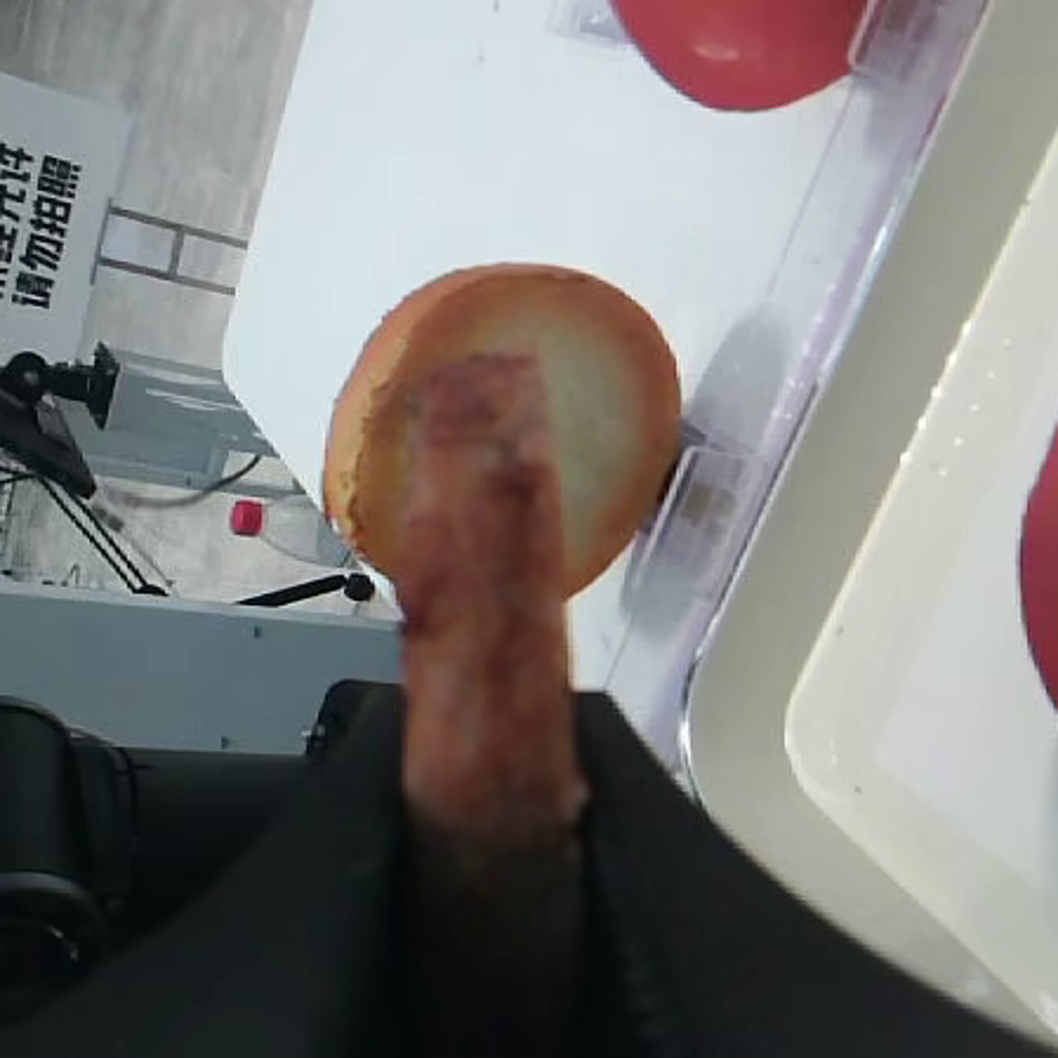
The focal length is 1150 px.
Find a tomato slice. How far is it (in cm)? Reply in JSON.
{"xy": [729, 53], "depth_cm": 25.7}
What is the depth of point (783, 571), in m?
0.265
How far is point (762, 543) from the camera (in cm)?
26.1
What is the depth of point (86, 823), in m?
0.383
